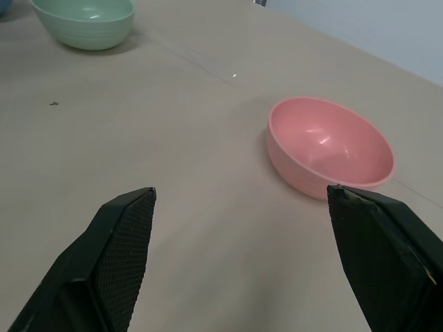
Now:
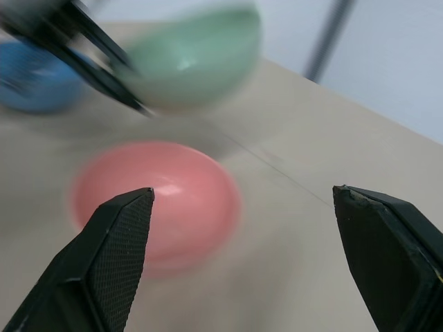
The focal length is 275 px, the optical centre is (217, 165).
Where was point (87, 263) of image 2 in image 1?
on the gripper
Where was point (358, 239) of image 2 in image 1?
on the gripper
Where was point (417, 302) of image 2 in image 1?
on the gripper
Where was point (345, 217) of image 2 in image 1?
on the gripper
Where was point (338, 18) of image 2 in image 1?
out of view
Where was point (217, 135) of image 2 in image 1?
[144, 42]
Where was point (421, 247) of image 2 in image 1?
on the gripper
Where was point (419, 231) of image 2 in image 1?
on the gripper
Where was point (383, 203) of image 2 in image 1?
on the gripper
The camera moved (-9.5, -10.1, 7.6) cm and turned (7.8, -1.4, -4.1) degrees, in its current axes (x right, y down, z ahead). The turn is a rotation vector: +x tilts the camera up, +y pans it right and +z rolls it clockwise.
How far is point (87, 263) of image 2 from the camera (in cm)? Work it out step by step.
Same point in image 1: it moves with the camera, so can't triangulate
Depth: about 5.8 cm
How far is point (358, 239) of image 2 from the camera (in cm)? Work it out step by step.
Same point in image 1: it moves with the camera, so can't triangulate
Depth: about 8.1 cm
